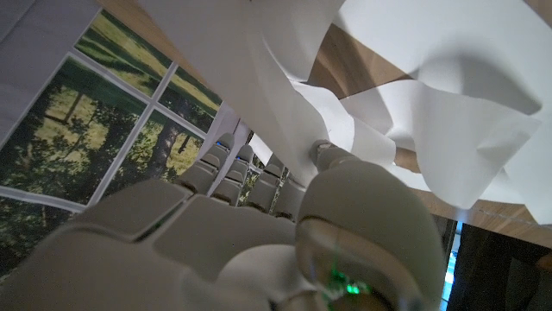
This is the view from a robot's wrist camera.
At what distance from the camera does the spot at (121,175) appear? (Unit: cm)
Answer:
Its depth is about 34.9 centimeters.
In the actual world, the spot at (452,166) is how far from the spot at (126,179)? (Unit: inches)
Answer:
Around 18.5 inches.
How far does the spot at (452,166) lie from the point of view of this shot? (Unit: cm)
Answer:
I'd say 16.3 centimeters.
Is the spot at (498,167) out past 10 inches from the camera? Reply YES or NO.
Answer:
NO
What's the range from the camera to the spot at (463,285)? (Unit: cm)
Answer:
I'd estimate 140.9 centimeters.
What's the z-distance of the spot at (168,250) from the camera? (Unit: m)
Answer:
0.053 meters.
